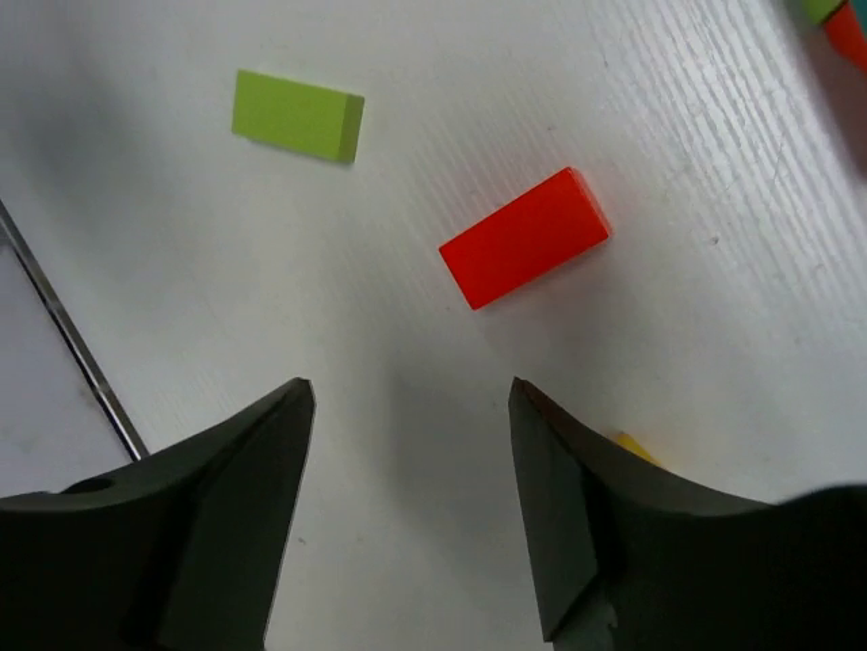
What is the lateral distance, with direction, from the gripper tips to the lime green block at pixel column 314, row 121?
39 mm to the left
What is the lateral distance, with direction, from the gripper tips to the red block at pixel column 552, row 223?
42 mm to the right
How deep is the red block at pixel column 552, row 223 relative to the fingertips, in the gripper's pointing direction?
47 mm
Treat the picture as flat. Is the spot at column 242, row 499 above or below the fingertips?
below
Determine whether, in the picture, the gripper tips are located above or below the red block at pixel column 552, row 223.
below
